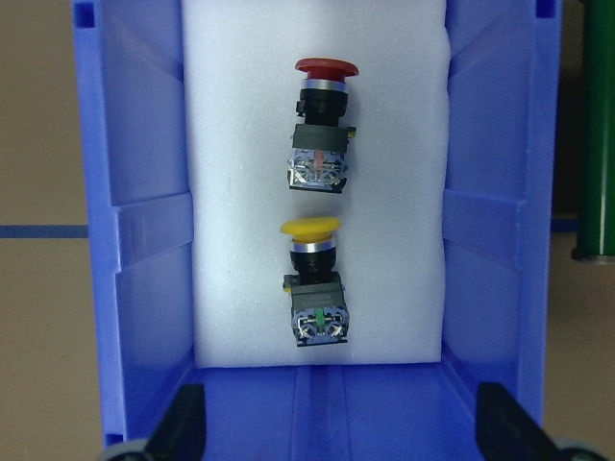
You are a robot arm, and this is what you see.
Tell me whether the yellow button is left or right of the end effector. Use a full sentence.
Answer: For alignment with the yellow button, the direction of travel is left.
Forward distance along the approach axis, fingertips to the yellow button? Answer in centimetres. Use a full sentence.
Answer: Counting only the direction the gripper points, the yellow button is ahead of the jaw tips by 11.8 cm.
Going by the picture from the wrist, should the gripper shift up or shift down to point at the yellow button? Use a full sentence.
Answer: The gripper, to aim squarely at the yellow button, must move in the image up.
